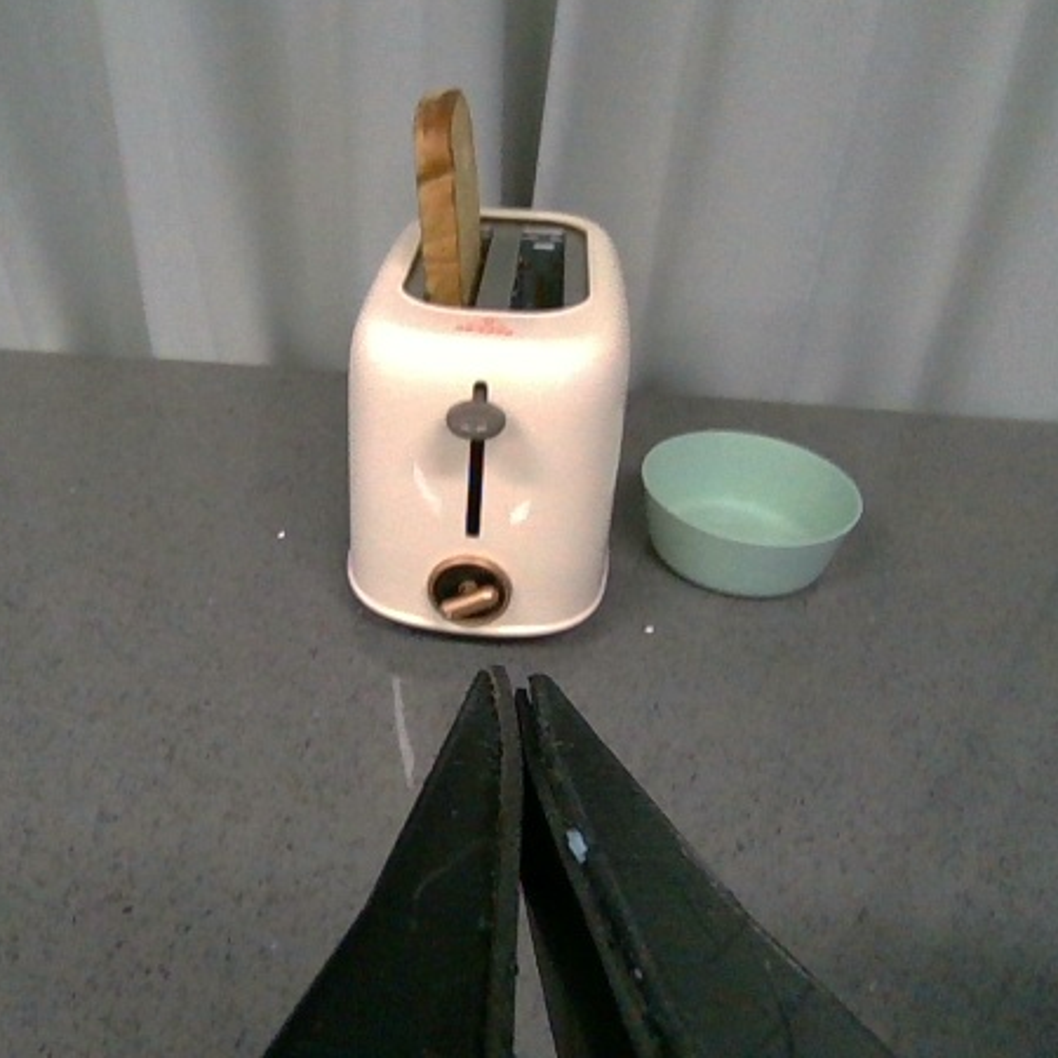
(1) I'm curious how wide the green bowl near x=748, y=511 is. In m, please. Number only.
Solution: 0.113
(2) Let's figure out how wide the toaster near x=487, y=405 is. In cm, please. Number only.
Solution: 12.0
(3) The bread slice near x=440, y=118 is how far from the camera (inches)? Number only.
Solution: 16.7
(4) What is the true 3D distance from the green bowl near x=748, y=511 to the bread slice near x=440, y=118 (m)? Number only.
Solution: 0.303
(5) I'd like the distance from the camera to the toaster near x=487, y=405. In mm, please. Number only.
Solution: 377
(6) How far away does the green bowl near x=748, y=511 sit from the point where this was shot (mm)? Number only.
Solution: 576
